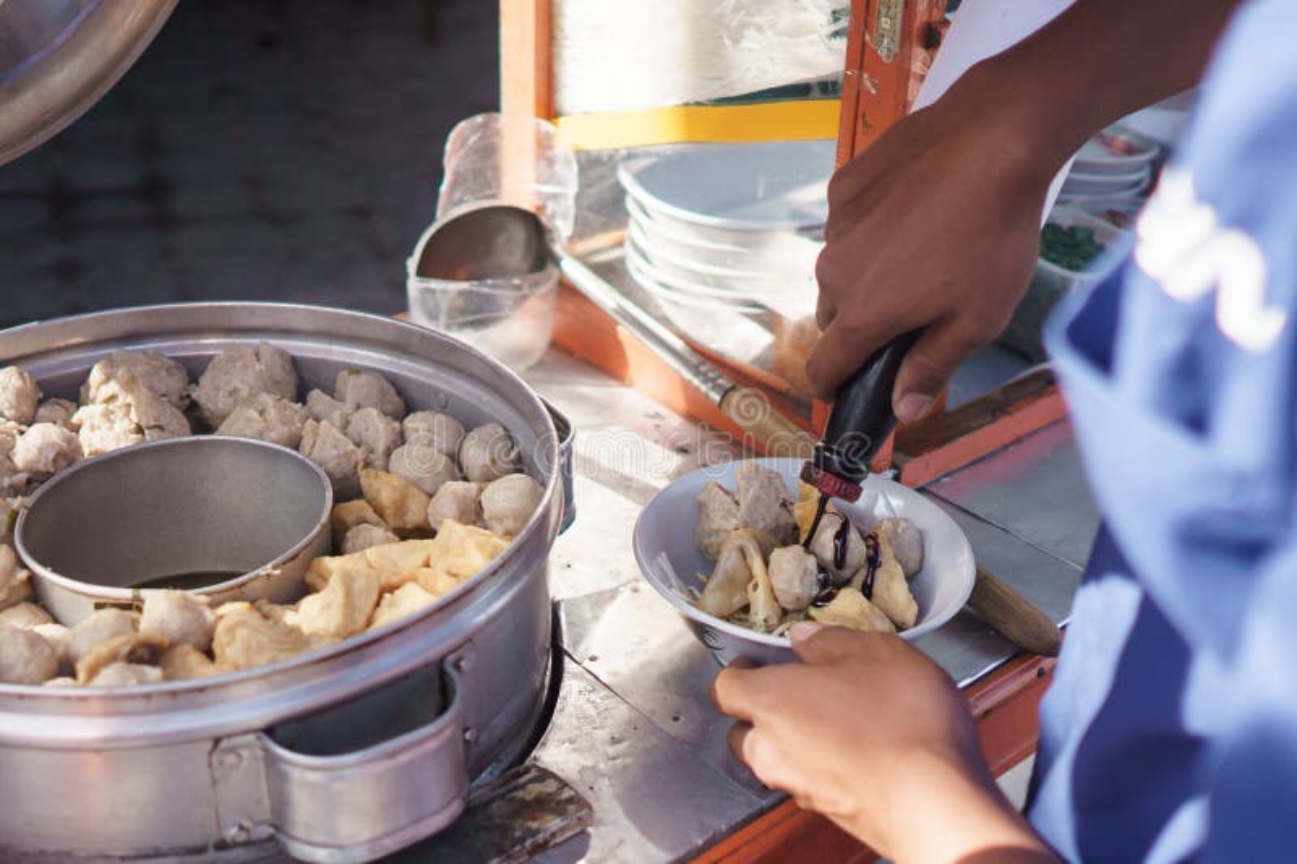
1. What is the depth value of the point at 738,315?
It's roughly 1049 mm from the lens.
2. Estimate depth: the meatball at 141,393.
Approximately 872 mm.
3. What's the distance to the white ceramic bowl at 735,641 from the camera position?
Somewhere near 797 mm.
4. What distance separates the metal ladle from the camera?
About 1118 mm.
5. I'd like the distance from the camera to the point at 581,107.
Roughly 1115 mm from the viewpoint.
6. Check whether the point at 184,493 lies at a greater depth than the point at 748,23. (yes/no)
No.
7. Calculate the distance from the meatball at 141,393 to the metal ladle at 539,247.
Estimated: 313 mm.
